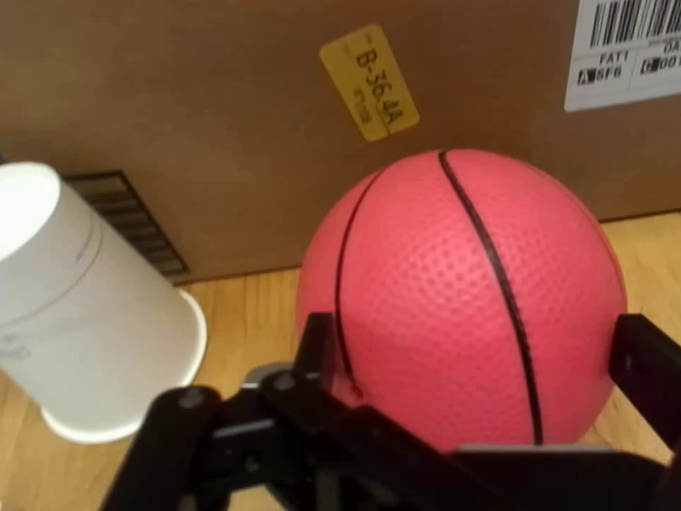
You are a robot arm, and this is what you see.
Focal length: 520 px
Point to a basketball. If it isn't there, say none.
<430, 270>
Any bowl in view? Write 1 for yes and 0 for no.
0
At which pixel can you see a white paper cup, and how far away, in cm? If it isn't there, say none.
<76, 304>, 21.2 centimeters
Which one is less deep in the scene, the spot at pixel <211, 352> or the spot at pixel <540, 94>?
the spot at pixel <540, 94>
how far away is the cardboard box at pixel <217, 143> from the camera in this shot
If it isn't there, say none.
about 23.1 centimeters
